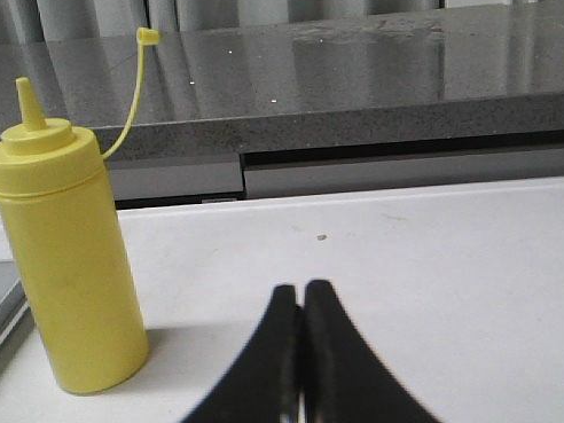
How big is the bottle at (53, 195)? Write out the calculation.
Real span ≈ 20.1 cm
Opposite edges: (23, 78), (104, 388)
Apparent span = sqrt((104 - 23)^2 + (388 - 78)^2) = 320 px
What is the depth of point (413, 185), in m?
0.618
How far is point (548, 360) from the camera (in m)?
0.362
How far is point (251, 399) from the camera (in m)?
0.073
